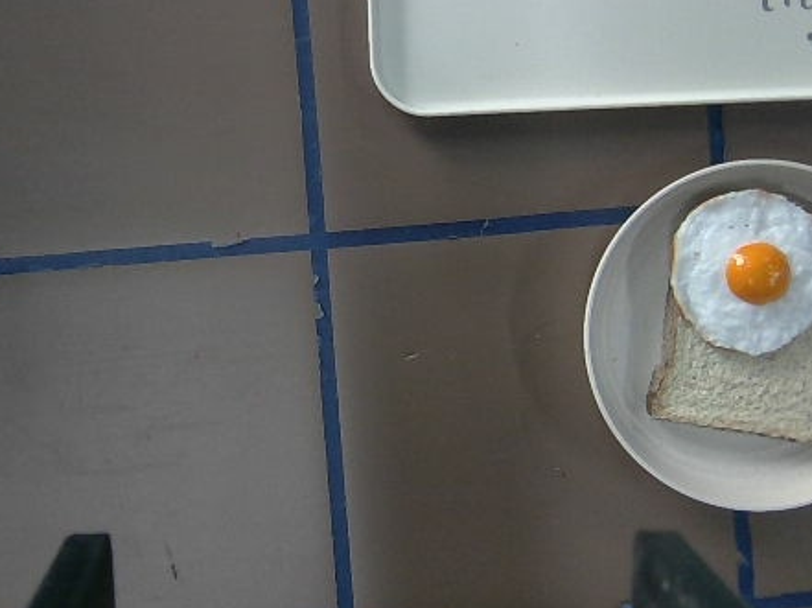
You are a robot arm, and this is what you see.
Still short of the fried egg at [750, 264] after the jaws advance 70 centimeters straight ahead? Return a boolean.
False
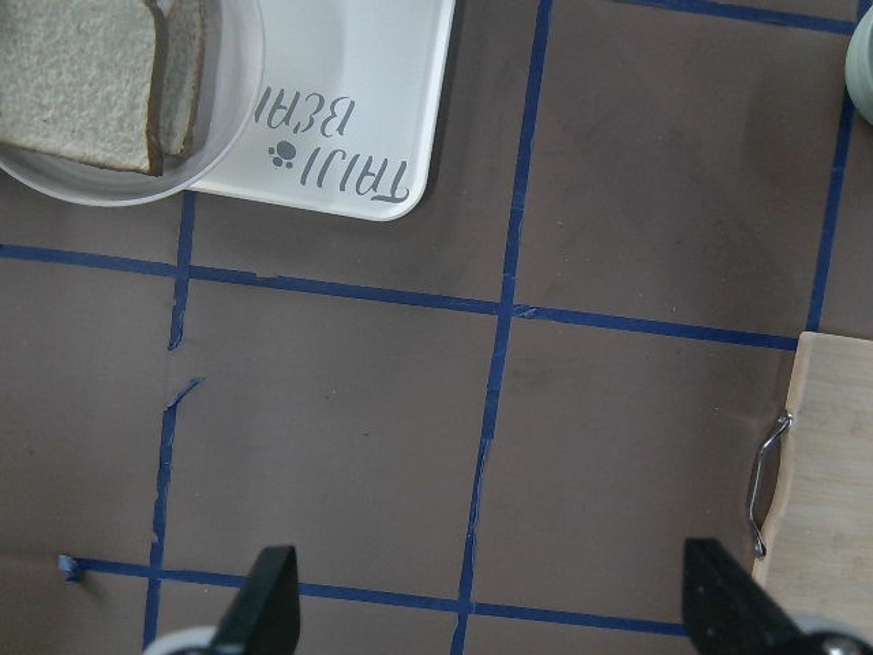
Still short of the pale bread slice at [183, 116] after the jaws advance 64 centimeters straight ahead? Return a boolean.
False
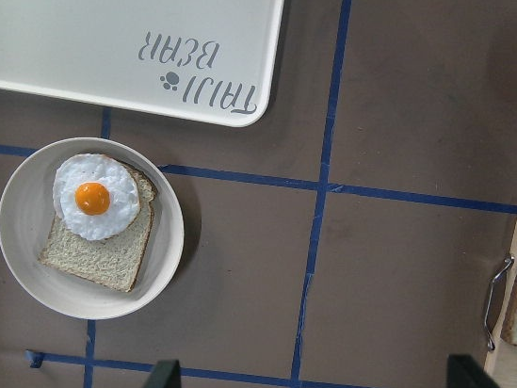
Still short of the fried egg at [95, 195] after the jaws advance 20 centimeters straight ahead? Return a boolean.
True
